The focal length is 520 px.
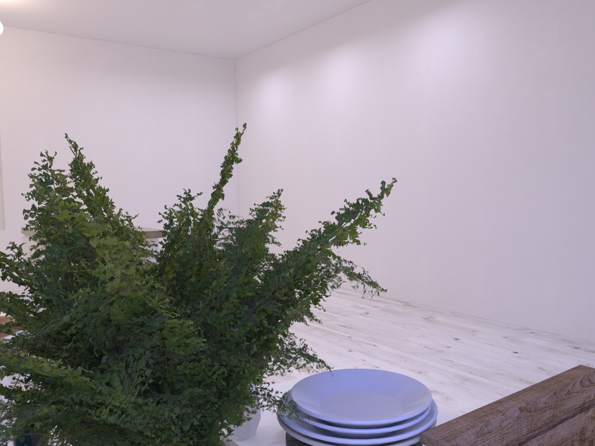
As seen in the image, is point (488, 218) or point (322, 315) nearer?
point (488, 218)

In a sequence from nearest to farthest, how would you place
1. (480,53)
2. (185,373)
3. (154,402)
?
(154,402) → (185,373) → (480,53)

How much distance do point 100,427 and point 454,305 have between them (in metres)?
4.31

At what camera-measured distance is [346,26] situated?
5.37 m

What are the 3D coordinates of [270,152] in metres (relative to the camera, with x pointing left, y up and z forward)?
(0.35, 0.91, 6.67)

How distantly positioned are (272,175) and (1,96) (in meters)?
3.18

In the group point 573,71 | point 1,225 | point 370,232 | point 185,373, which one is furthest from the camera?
point 1,225

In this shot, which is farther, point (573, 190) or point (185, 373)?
point (573, 190)

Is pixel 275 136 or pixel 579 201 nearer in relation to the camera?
pixel 579 201

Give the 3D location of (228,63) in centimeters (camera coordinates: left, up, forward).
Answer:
(97, 224, 723)

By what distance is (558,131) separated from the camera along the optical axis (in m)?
3.64

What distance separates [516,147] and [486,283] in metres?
1.10

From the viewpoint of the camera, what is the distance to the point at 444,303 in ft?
14.8

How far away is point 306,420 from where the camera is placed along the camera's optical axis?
1.58 ft

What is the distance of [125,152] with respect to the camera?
6.45m

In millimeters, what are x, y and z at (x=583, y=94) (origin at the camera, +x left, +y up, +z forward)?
(-1935, 866, 3484)

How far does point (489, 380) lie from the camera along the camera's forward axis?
2873 millimetres

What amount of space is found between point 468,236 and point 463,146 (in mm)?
749

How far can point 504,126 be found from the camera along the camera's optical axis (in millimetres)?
3968

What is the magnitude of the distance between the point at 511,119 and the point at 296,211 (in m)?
2.94

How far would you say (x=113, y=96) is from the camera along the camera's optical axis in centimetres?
633

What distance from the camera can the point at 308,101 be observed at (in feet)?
19.6

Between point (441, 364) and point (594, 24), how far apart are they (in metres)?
2.44
